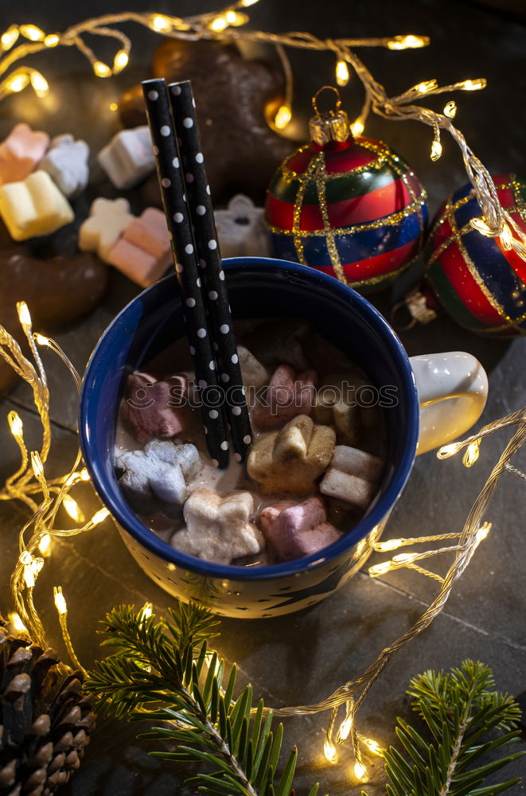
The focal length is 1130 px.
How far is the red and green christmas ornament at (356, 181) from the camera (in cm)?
39.7
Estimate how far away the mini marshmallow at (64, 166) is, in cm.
44.7
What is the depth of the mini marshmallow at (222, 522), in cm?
34.4
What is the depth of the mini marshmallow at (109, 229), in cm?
44.0
